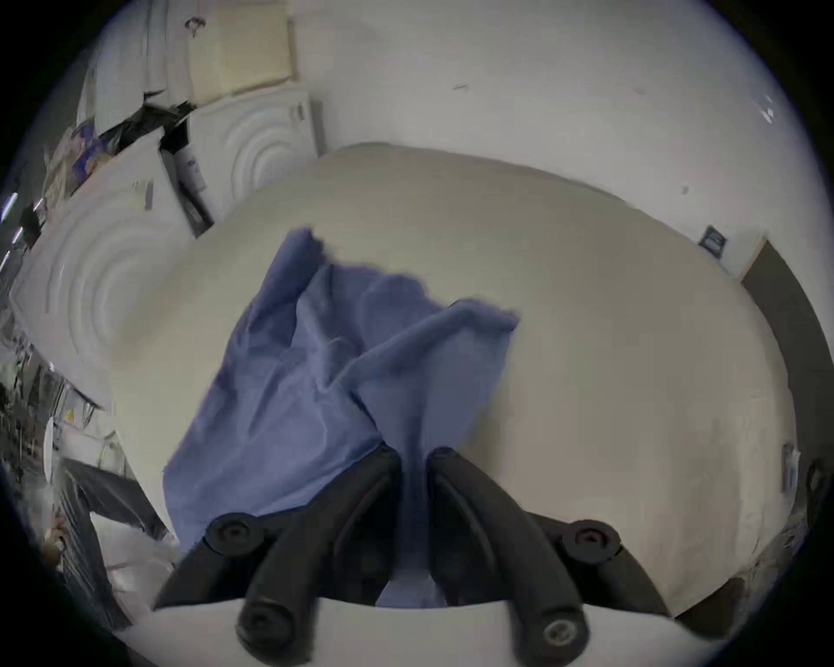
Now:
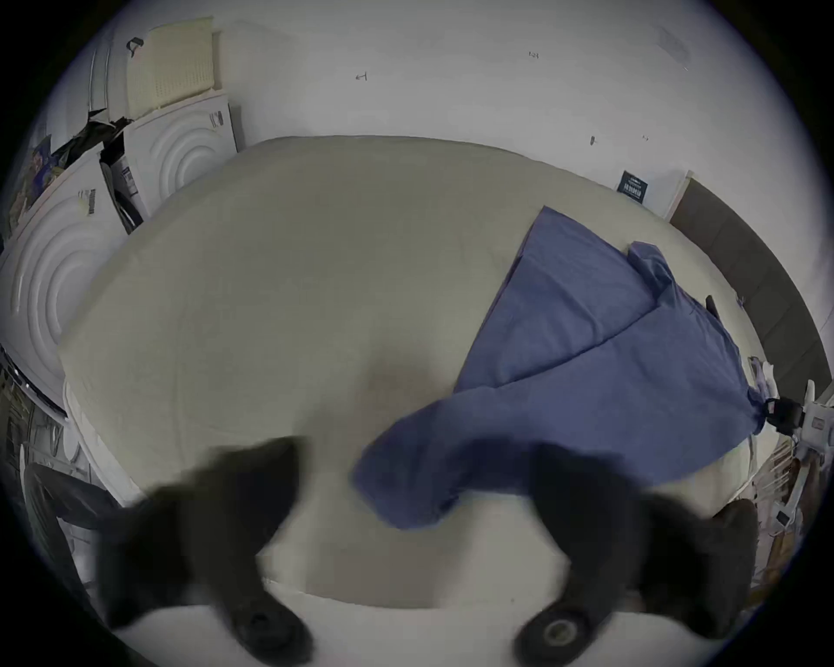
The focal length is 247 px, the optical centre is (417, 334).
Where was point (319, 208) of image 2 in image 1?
[461, 282]
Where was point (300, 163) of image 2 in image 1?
[404, 189]
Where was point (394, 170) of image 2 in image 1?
[520, 226]
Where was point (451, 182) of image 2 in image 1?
[581, 255]
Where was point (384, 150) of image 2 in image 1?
[493, 185]
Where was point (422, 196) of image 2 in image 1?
[565, 281]
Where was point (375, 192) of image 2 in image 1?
[515, 265]
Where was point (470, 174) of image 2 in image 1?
[592, 240]
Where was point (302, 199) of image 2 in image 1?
[433, 259]
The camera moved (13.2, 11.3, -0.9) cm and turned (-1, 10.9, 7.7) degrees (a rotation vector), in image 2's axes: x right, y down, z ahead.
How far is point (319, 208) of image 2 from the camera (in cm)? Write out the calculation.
Same point in image 1: (461, 282)
Lens distortion: too large to triangulate
Depth: about 31.7 cm
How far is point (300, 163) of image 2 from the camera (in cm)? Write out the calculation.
Same point in image 1: (404, 189)
Lens distortion: too large to triangulate
Depth: about 48.4 cm
